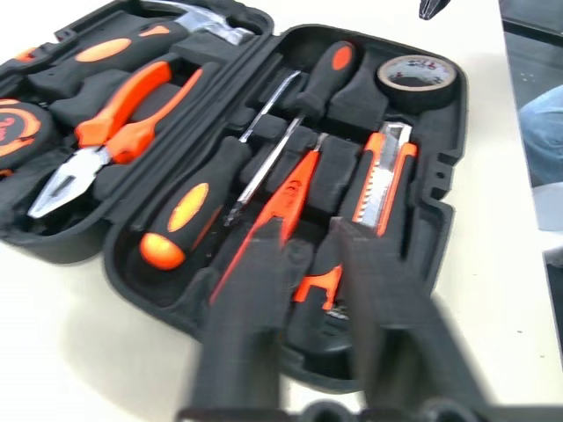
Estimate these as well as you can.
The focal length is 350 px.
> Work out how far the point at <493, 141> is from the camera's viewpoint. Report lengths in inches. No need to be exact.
10
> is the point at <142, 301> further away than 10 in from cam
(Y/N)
N
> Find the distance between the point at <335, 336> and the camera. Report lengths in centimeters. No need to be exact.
15
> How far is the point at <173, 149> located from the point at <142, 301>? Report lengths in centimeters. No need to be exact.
9
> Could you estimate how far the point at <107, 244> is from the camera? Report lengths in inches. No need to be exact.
6
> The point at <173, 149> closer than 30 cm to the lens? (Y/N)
Y
